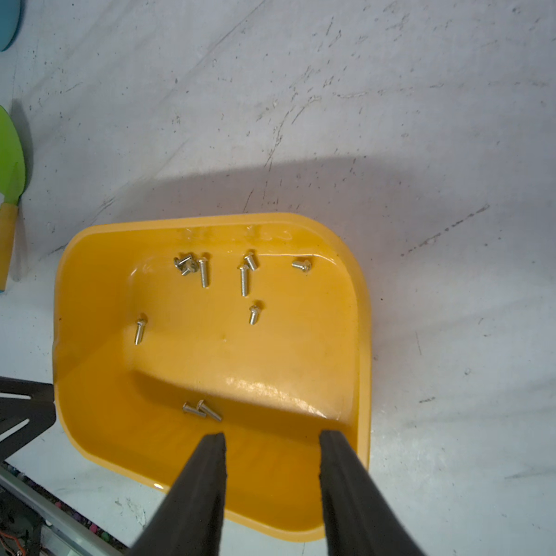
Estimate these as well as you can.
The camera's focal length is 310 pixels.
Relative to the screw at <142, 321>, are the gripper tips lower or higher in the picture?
Lower.
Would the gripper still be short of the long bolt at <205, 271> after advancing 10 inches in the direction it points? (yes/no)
No.
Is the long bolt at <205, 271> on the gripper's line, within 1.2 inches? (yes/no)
No.
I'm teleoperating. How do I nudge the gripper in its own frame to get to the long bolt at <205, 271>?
2.3 inches to the left; 1.2 inches down; 7.1 inches forward.
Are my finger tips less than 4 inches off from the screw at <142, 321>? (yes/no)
No.
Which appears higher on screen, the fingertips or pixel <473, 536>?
The fingertips.
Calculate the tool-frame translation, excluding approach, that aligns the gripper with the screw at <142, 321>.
4.9 inches to the left; 3.4 inches down.
